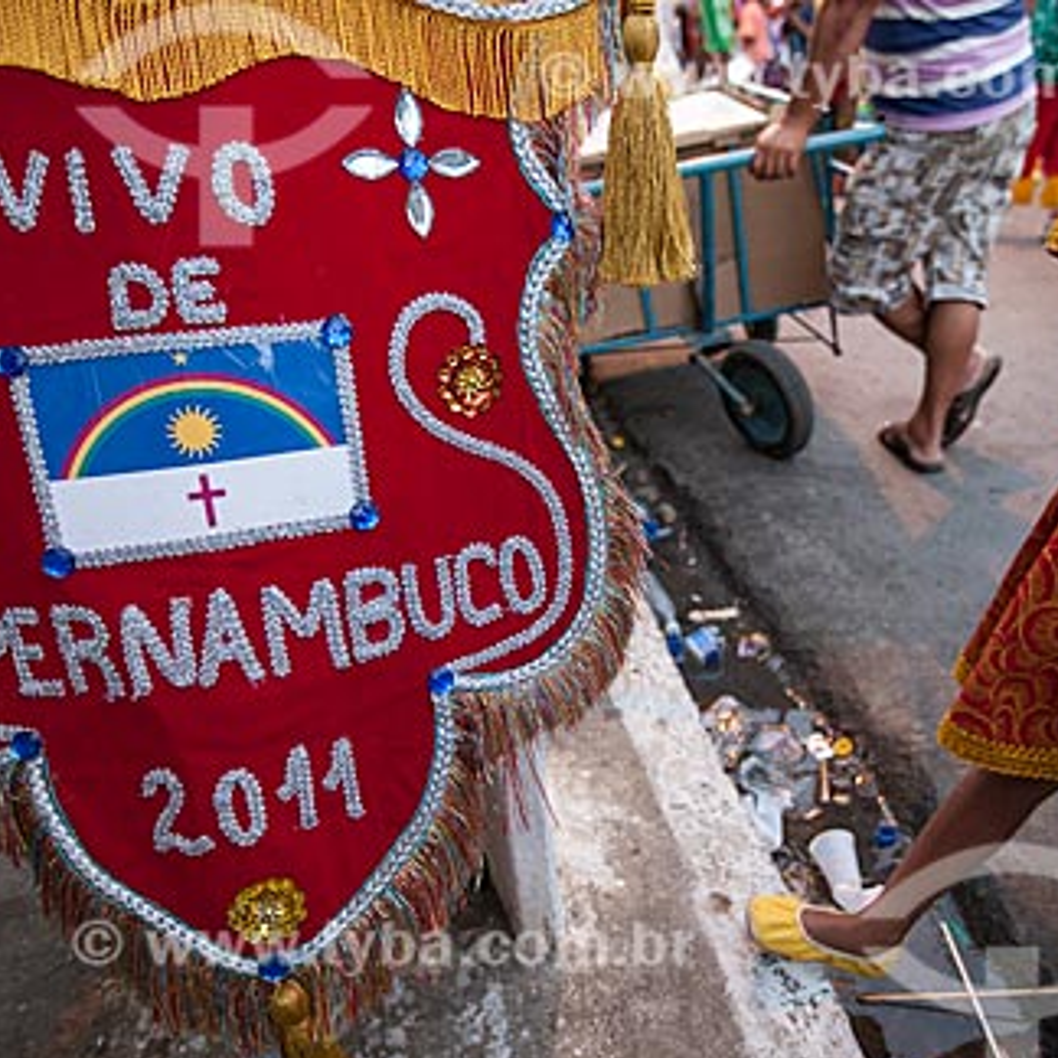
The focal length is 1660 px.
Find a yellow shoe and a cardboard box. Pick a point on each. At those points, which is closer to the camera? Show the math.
Yellow shoe: pixel (795, 938), depth ≈ 188.3 cm
Cardboard box: pixel (762, 240), depth ≈ 302.8 cm
Compare the depths: 188.3 < 302.8
Closer: yellow shoe
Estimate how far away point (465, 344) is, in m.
1.459
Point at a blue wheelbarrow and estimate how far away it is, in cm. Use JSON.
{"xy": [746, 288], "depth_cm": 303.5}
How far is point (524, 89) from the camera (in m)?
1.404
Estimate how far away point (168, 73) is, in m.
1.324
